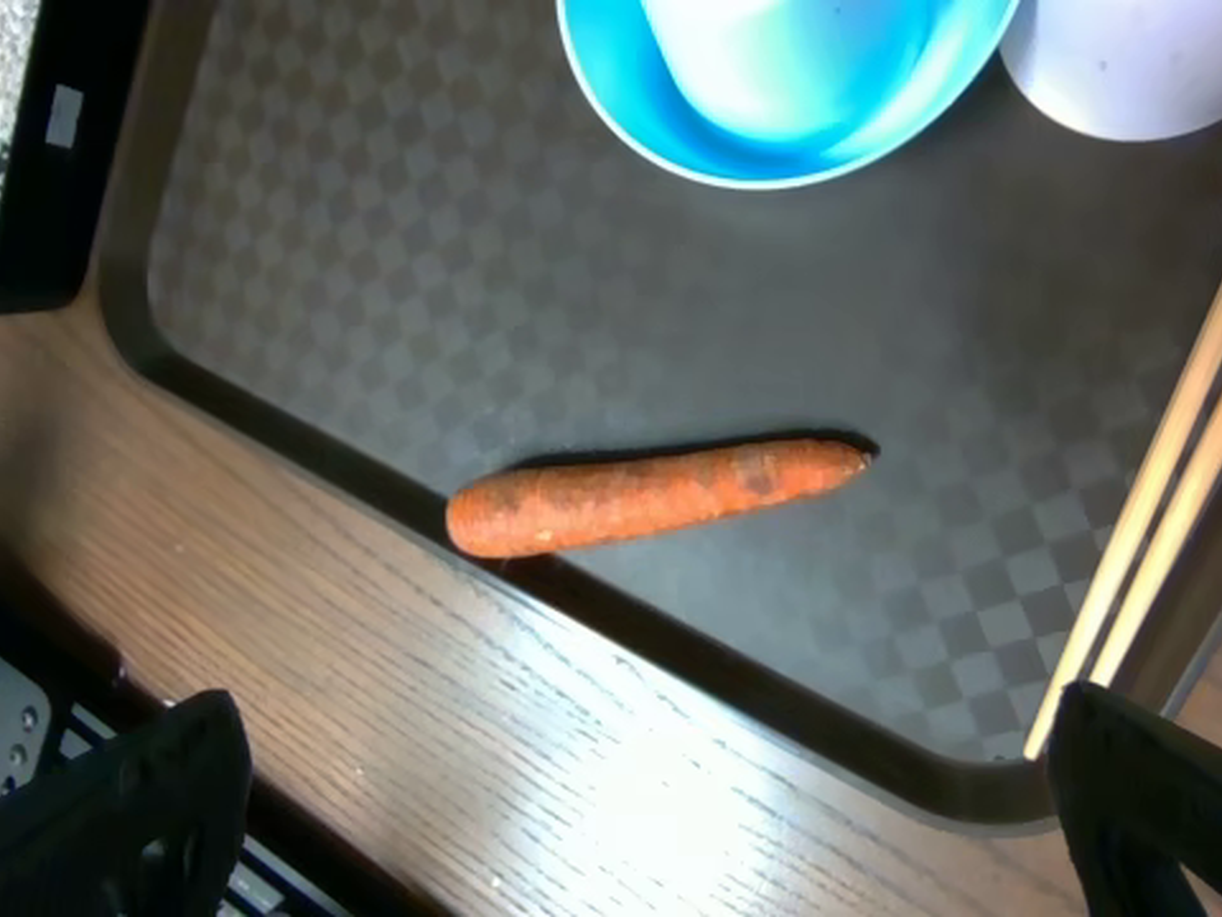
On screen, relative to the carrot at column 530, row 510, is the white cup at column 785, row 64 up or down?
up
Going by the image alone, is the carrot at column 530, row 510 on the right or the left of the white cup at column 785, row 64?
left
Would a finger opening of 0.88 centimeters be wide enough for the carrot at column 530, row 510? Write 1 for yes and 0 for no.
0
